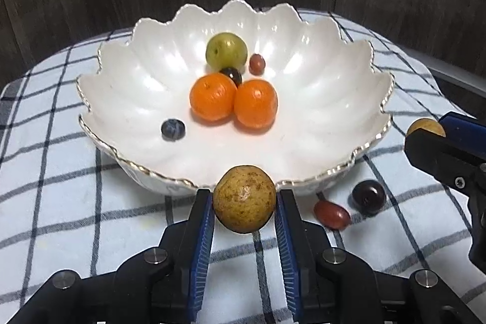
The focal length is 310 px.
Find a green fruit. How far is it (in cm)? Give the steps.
Location: (226, 49)
Edge pixels: (205, 53), (247, 48)
Apparent span = √((247 − 205)² + (53 − 48)²) = 42 px
Real span ≈ 4.7 cm
Distance = focal length × real span ÷ apparent span = 310 × 4.7 ÷ 42 = 34.7 cm
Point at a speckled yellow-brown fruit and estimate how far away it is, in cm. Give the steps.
Location: (243, 198)
Edge pixels: (225, 226), (264, 172)
Apparent span = √((264 − 225)² + (226 − 172)²) = 67 px
Real span ≈ 2.6 cm
Distance = focal length × real span ÷ apparent span = 310 × 2.6 ÷ 67 = 12.0 cm
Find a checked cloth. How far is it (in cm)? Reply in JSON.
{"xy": [48, 203], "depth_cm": 22.3}
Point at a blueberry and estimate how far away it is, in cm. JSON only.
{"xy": [173, 128], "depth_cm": 27.1}
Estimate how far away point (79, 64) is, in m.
0.39
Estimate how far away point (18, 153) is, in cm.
25.9
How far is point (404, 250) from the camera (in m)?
0.20
